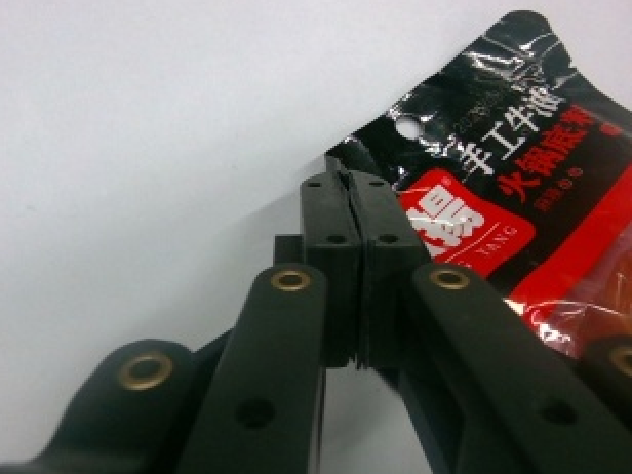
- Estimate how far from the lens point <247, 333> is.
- Looks like 6.2 centimetres.
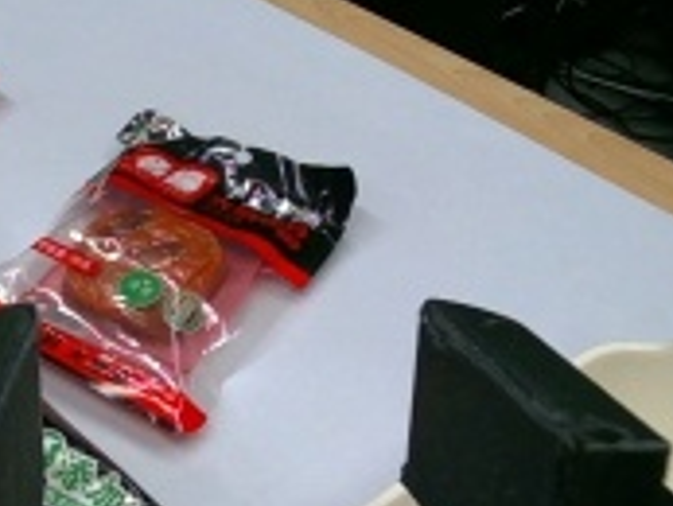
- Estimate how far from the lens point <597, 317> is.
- Looks like 36.1 centimetres.
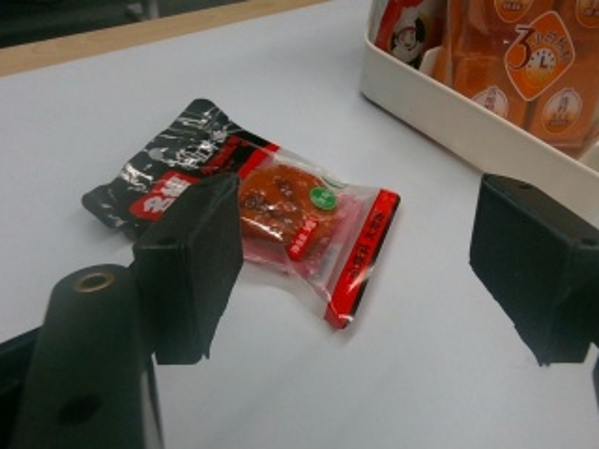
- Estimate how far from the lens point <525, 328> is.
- Looks like 8.4 centimetres.
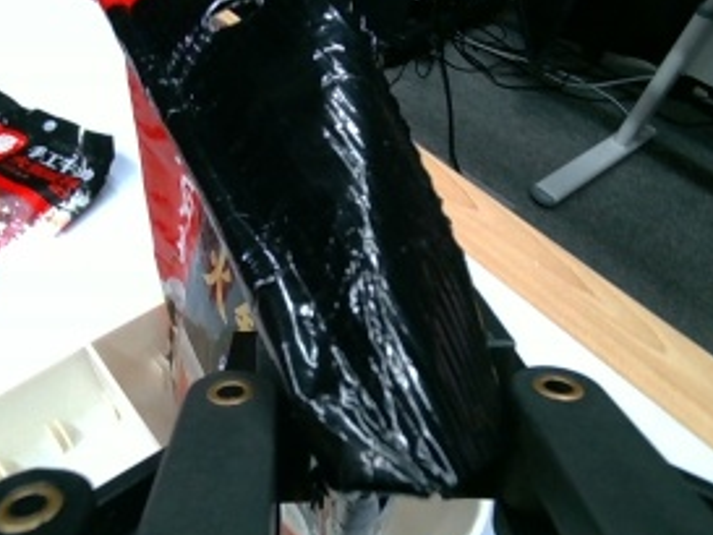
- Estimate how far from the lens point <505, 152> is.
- Looks like 153.1 centimetres.
